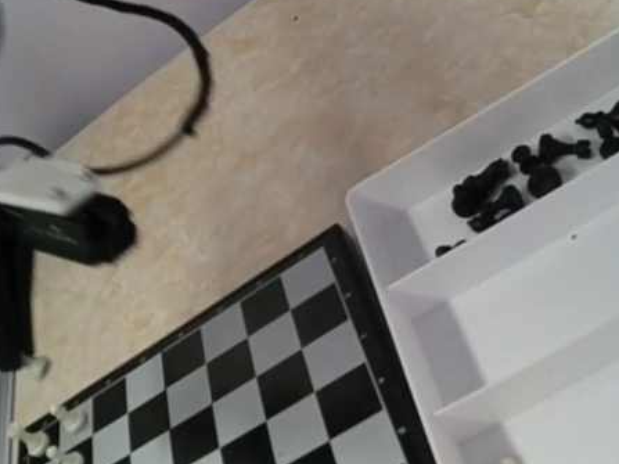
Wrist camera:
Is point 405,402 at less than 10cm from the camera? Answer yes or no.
No.
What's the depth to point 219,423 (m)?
Looks like 0.388m.
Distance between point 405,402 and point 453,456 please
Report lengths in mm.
Roughly 41mm in a straight line.
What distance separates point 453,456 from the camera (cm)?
29.8cm or so.
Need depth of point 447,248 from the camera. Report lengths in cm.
About 38.5cm.
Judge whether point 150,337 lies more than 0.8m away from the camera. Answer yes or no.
No.
